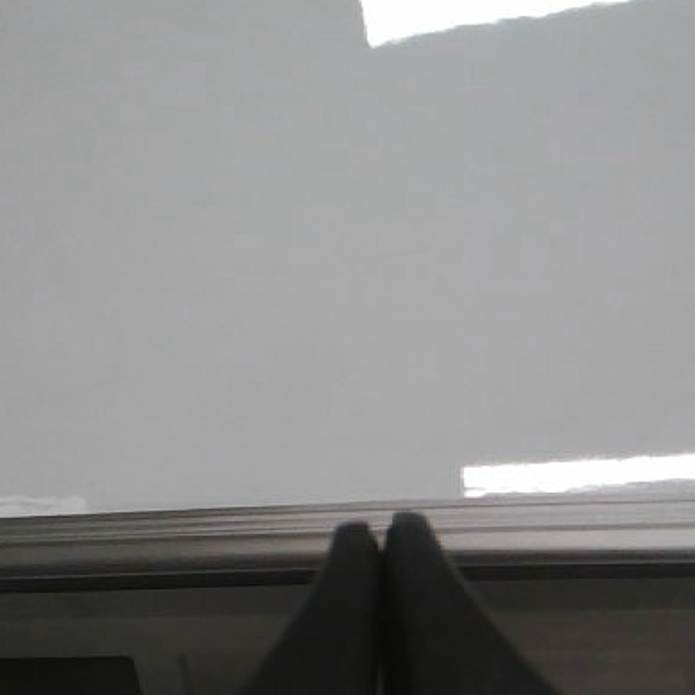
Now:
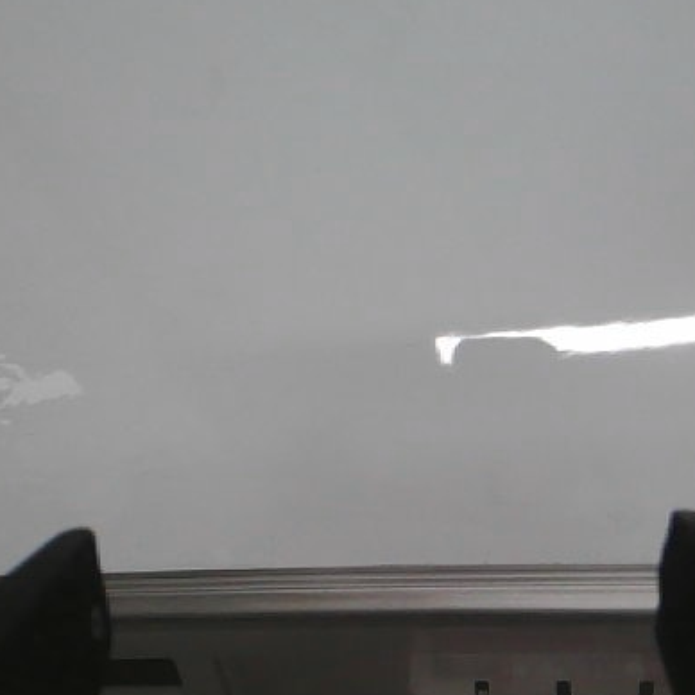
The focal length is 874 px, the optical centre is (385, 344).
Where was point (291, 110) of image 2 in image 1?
[290, 13]
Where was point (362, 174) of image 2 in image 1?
[363, 75]
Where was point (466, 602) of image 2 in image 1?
[470, 541]
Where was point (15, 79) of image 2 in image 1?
out of view
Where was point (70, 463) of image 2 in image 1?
[27, 389]
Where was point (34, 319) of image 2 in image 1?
[4, 234]
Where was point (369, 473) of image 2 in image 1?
[361, 395]
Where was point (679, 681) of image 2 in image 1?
on the gripper
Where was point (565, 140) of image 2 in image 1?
[581, 33]
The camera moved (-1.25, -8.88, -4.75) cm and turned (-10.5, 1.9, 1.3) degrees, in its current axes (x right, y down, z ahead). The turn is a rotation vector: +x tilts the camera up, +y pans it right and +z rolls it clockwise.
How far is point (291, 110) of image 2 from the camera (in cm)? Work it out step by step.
Same point in image 1: (290, 13)
Lens distortion: small
Without the rotation = (290, 13) rotated by (10.5, -1.9, -1.3) degrees = (240, -185)
Shift in y = -185 - 110 = -295 px
Pixels from centre = -185 - 344 = -529 px
Depth = (focal length × move down - pixels from centre × move ahead) / shift = (874 × (-8.88) - (-529) × (-4.75)) / (-295) = (-7761.12 - 2512.75) / (-295) = -10273.87 / (-295) = 34.8 cm
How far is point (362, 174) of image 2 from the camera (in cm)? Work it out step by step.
Same point in image 1: (363, 75)
Lens distortion: small
Without the rotation = (363, 75) rotated by (10.5, -1.9, -1.3) degrees = (322, -113)
Shift in y = -113 - 174 = -287 px
Pixels from centre = -113 - 344 = -457 px
Depth = (focal length × move down - pixels from centre × move ahead) / shift = (874 × (-8.88) - (-457) × (-4.75)) / (-287) = (-7761.12 - 2170.75) / (-287) = -9931.87 / (-287) = 34.6 cm
